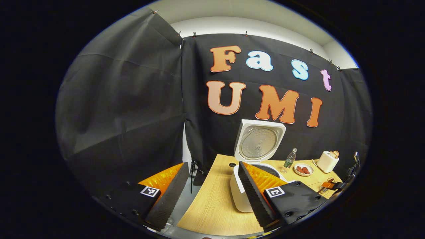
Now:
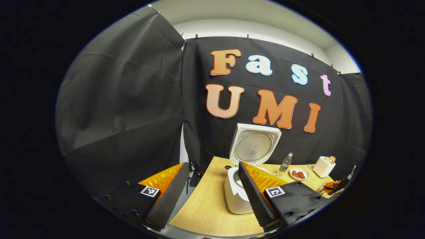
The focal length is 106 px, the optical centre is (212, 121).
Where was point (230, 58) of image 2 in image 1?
[229, 55]
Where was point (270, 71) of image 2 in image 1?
[271, 67]
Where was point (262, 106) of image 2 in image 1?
[264, 101]
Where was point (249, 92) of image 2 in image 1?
[251, 88]
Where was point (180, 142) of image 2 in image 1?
[182, 141]
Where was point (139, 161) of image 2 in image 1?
[141, 162]
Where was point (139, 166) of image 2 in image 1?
[142, 167]
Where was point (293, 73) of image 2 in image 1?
[293, 69]
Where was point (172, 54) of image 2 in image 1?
[171, 52]
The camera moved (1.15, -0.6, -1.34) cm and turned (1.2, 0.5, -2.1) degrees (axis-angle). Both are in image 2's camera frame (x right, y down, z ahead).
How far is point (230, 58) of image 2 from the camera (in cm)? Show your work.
In image 1: (229, 55)
Lens distortion: too large to triangulate
Depth by eye ≈ 78.5 cm
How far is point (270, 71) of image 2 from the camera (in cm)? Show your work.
In image 1: (271, 67)
Lens distortion: too large to triangulate
Depth by eye ≈ 71.6 cm
